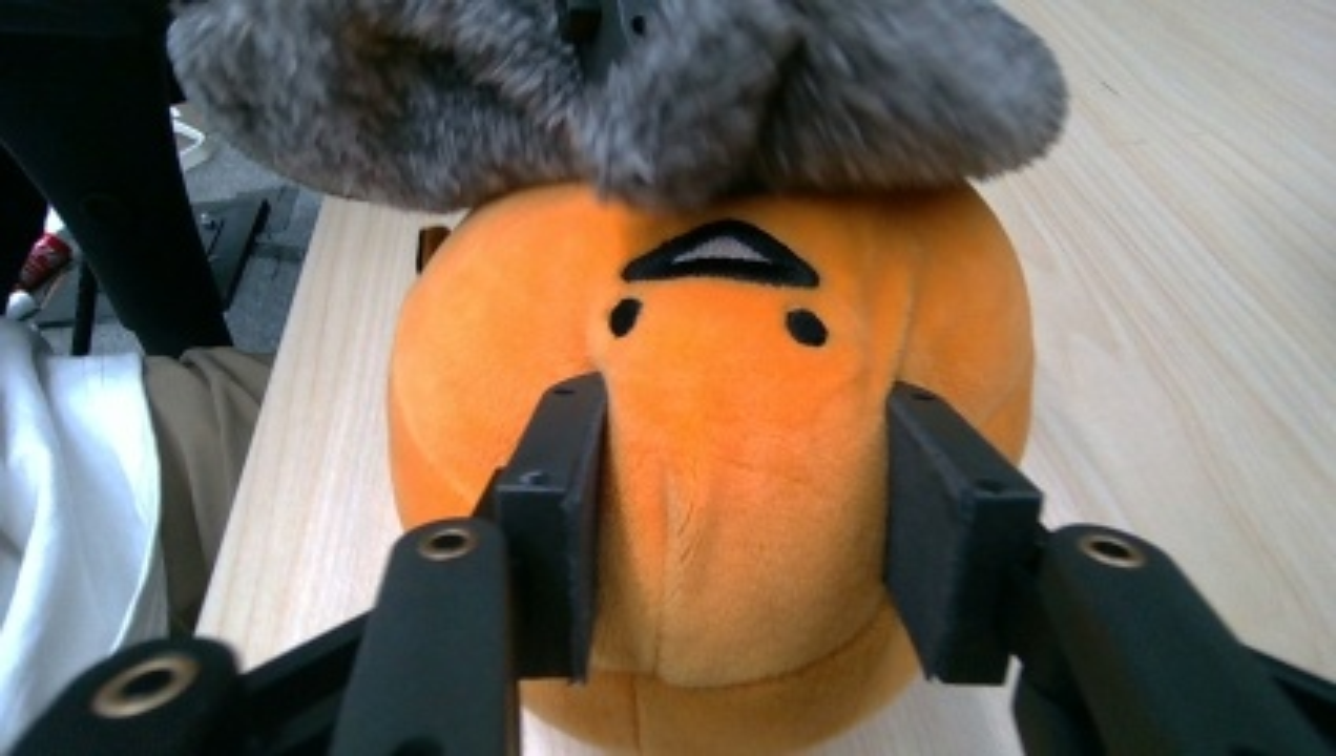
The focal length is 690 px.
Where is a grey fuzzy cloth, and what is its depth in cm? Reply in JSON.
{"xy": [420, 102], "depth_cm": 12.8}
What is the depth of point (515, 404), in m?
0.096
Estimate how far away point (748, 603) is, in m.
0.081
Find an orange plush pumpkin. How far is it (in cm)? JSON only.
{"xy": [748, 310], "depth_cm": 9.2}
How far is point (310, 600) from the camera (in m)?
0.163
